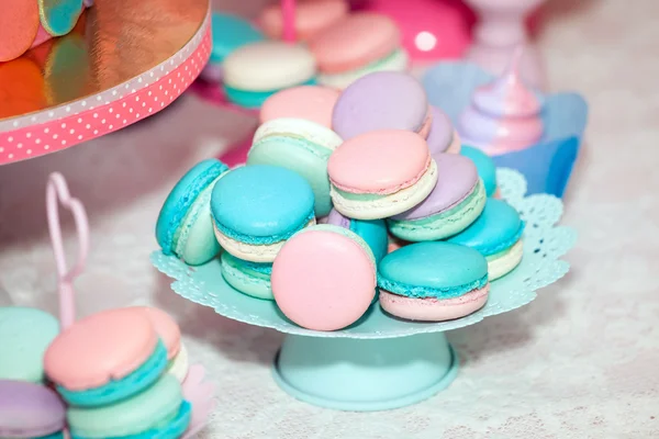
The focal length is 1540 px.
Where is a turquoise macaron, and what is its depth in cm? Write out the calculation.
Position in the image: (433, 281)
Opposite edges: (378, 284), (487, 279)
Size in the image = sqrt((487 - 378)^2 + (284 - 279)^2) = 109 px
True size ≈ 4.6 cm
Depth = focal length * true size / size in the image = 1540 * 4.6 / 109 = 65.0 cm
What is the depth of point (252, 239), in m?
0.65
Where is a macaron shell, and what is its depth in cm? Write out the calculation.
Position in the image: (100, 349)
Opposite edges: (46, 372), (153, 327)
Size in the image = sqrt((153 - 46)^2 + (372 - 327)^2) = 116 px
True size ≈ 4.1 cm
Depth = focal length * true size / size in the image = 1540 * 4.1 / 116 = 54.4 cm
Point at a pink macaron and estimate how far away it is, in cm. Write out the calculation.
Position in the image: (381, 173)
Opposite edges: (331, 189), (433, 159)
Size in the image = sqrt((433 - 331)^2 + (189 - 159)^2) = 106 px
True size ≈ 4.5 cm
Depth = focal length * true size / size in the image = 1540 * 4.5 / 106 = 65.4 cm
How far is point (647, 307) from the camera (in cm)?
75.7
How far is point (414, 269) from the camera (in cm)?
64.5
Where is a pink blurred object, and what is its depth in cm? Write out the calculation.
Position in the image: (55, 229)
Opposite edges: (59, 173), (70, 324)
Size in the image = sqrt((70 - 59)^2 + (324 - 173)^2) = 151 px
True size ≈ 5.5 cm
Depth = focal length * true size / size in the image = 1540 * 5.5 / 151 = 56.1 cm
